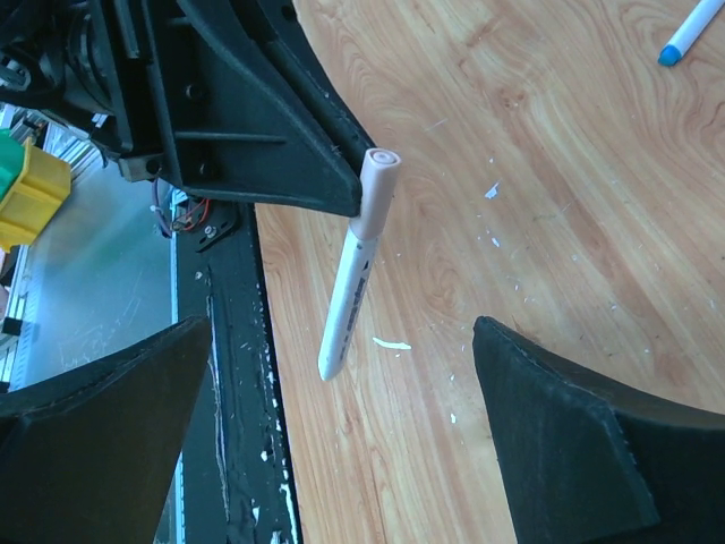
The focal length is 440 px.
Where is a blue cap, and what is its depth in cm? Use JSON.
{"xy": [671, 56], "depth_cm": 28.7}
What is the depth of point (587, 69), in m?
0.325
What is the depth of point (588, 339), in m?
0.261
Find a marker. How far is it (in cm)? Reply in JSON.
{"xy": [381, 164], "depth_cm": 14.0}
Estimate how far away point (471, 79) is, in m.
0.383
